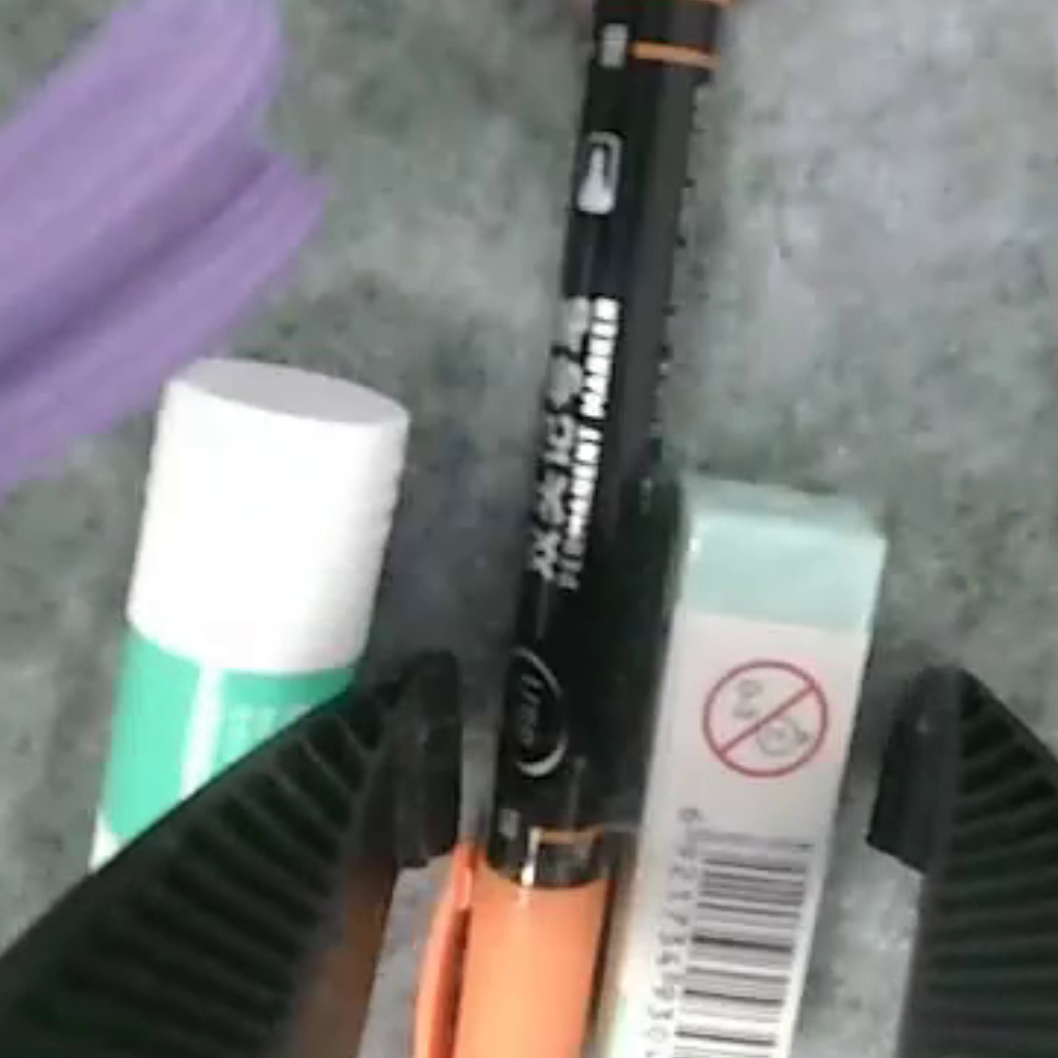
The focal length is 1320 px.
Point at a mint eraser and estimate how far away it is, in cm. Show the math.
Location: (745, 789)
Endpoints: (639, 817), (828, 845)
Size in the image = √((828 - 639)² + (845 - 817)²) = 191 px
True size ≈ 1.6 cm
Distance = focal length · true size / size in the image = 1320 · 1.6 / 191 = 11.1 cm
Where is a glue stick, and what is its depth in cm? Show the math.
Location: (256, 572)
Endpoints: (128, 606), (365, 646)
Size in the image = √((365 - 128)² + (646 - 606)²) = 240 px
True size ≈ 2.0 cm
Distance = focal length · true size / size in the image = 1320 · 2.0 / 240 = 11.0 cm
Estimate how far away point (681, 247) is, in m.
0.12
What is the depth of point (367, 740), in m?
0.11
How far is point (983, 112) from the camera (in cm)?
11.4
